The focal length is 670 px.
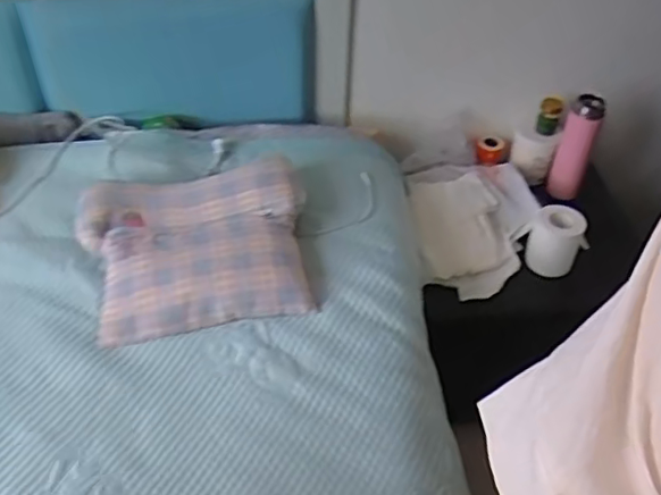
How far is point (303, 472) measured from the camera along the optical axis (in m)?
0.799

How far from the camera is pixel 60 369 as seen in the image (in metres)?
0.907

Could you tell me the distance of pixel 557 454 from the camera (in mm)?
328

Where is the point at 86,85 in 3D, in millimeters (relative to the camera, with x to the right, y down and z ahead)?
(-420, -279, 1157)

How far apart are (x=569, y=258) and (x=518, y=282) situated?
0.105 meters

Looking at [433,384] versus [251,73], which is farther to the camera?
[251,73]

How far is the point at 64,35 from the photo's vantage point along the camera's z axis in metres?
1.061

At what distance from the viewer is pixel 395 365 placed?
0.903 meters

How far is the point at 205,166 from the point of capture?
45.69 inches

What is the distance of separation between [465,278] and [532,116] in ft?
1.370

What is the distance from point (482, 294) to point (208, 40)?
0.638 m

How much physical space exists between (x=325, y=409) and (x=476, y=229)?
53.9 cm

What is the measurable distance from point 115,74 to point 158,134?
0.399 feet

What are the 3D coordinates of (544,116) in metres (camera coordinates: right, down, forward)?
(0.422, -0.259, 1.323)

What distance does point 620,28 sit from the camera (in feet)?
4.561

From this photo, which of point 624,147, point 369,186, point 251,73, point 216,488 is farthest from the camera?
point 624,147

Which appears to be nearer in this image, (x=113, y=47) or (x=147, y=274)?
(x=147, y=274)

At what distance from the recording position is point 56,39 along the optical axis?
106.8 centimetres

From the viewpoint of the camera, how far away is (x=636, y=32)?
1400 millimetres

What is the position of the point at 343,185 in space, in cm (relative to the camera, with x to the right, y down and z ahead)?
(2.3, -10.9, 117.6)

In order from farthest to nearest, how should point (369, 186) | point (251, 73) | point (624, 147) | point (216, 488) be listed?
point (624, 147), point (251, 73), point (369, 186), point (216, 488)

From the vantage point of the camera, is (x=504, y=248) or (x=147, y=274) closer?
(x=147, y=274)

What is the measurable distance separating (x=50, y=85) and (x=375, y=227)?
1.990 feet
